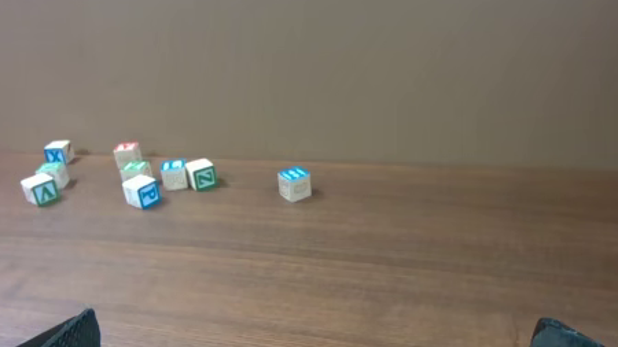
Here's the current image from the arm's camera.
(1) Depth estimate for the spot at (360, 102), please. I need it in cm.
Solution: ~60 cm
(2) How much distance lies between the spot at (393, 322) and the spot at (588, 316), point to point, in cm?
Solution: ~15 cm
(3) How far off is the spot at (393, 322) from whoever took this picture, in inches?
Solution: ~14 in
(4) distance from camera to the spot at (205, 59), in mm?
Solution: ~620 mm
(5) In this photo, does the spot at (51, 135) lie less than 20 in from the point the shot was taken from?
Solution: nope
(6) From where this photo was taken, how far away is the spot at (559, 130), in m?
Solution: ~0.56 m
